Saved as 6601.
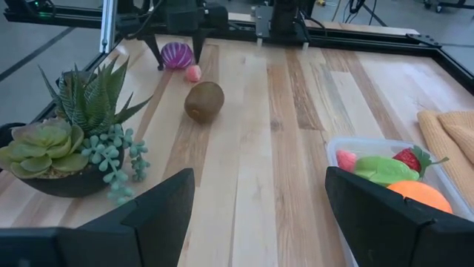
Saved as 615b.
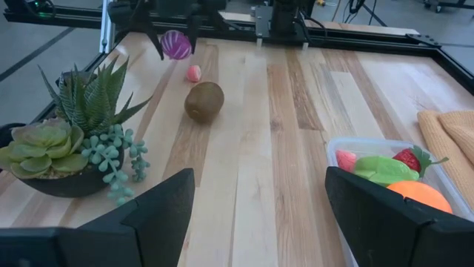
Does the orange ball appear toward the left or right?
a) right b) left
a

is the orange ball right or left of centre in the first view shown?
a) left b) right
b

